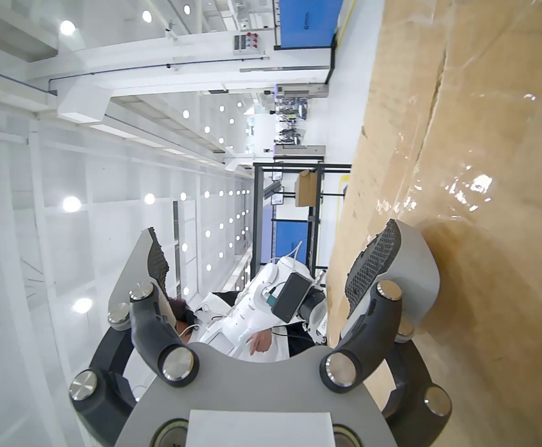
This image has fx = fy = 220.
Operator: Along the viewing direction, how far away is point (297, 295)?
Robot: It's 11.7 in away.
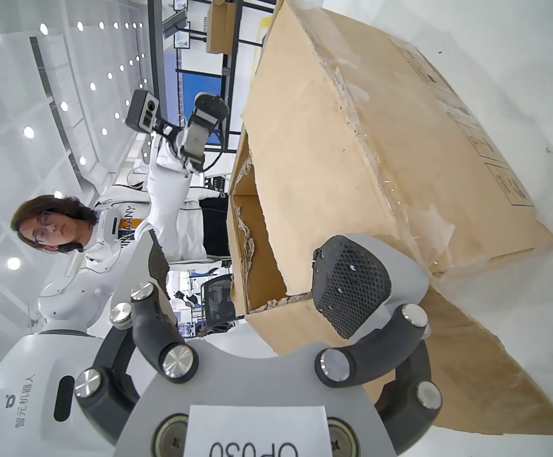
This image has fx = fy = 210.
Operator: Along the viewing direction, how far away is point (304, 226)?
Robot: It's 5.8 in away.
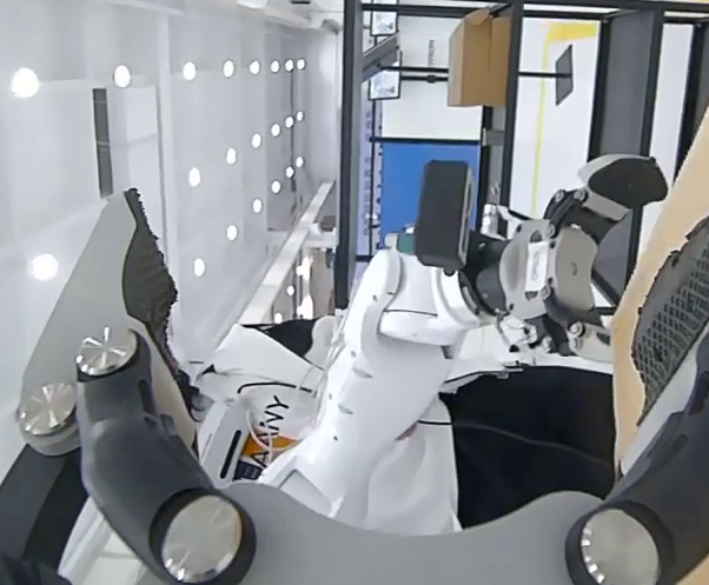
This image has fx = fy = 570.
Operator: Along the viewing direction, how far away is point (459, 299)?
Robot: It's 18.1 in away.
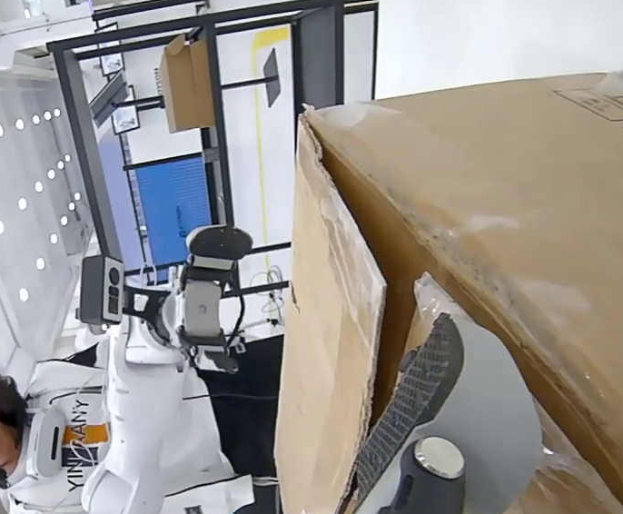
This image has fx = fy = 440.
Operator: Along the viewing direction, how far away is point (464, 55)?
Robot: It's 14.2 in away.
